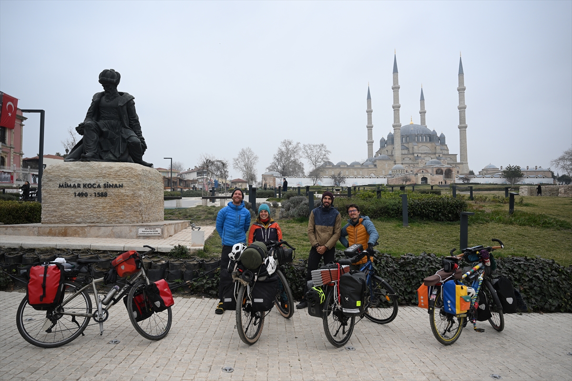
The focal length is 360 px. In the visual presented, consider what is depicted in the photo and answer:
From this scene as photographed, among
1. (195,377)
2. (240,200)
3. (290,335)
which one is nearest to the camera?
(195,377)

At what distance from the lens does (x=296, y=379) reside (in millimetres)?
2975

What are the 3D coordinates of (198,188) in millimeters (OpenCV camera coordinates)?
(-16420, -400, 67750)

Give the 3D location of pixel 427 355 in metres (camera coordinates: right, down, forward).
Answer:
(1.38, 1.61, 3.54)

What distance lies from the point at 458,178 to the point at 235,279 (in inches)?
3103

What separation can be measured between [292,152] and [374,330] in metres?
67.3

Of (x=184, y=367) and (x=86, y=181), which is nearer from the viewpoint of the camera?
(x=184, y=367)

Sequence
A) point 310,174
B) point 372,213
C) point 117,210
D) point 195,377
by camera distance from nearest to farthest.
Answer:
point 195,377 < point 117,210 < point 372,213 < point 310,174

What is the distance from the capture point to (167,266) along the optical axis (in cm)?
561

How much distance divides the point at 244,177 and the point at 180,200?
4366cm

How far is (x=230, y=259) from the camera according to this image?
3.87m

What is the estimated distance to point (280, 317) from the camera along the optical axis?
460cm

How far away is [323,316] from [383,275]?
1.95 m

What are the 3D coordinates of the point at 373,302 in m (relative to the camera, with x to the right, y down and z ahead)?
(1.12, 1.43, 4.64)

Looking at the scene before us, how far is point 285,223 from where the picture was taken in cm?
1255

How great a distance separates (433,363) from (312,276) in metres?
1.36

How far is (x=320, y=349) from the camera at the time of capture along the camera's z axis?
3619mm

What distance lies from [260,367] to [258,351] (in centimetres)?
35

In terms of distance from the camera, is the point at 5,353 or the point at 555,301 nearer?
the point at 5,353

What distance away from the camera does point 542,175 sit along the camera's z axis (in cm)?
7519

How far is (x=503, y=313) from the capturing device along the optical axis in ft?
13.9

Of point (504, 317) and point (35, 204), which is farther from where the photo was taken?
point (35, 204)

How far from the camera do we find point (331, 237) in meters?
4.56
